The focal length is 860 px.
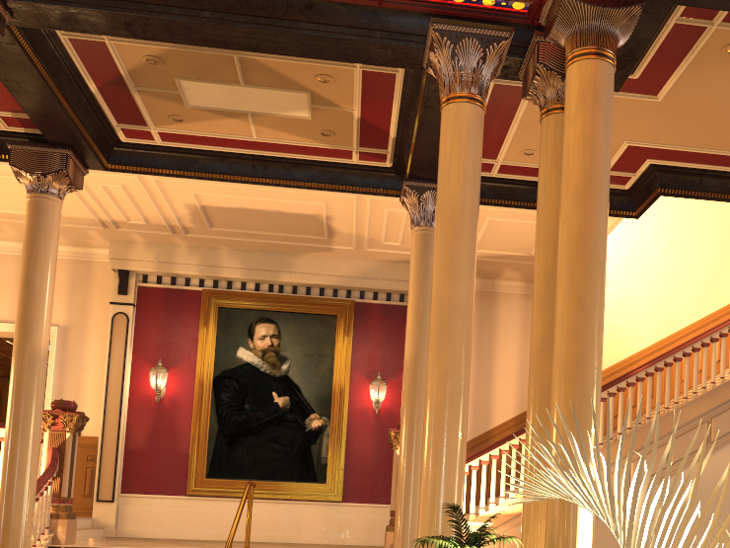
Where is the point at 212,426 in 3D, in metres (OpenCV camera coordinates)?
(-2.52, 2.52, 14.46)

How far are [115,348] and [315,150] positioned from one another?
6.00 m

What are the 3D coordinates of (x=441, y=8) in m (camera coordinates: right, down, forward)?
(0.61, -2.11, 7.55)

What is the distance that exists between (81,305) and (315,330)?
390 cm

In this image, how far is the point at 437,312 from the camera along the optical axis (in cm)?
679

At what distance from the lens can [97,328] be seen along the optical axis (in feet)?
49.6

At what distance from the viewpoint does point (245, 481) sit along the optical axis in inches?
559

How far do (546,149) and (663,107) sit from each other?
2291mm

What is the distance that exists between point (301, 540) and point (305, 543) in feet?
0.27

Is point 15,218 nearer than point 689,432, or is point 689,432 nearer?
point 689,432

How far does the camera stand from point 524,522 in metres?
6.42

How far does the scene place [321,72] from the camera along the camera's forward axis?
884cm

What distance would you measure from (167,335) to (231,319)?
3.52 feet

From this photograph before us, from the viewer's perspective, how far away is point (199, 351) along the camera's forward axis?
14.8 meters

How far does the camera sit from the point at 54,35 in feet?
28.4

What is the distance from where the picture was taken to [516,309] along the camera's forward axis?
50.5ft

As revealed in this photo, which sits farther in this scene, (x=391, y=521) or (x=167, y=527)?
(x=167, y=527)

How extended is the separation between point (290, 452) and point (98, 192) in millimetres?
4921

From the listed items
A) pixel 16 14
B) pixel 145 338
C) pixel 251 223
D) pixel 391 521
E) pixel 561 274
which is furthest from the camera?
pixel 145 338

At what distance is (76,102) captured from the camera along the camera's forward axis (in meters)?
9.63

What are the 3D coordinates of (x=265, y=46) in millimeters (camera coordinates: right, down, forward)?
(-830, -1838, 7887)

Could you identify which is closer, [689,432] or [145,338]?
[689,432]

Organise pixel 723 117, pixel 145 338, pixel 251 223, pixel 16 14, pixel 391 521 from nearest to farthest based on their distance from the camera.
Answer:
pixel 16 14, pixel 723 117, pixel 391 521, pixel 251 223, pixel 145 338
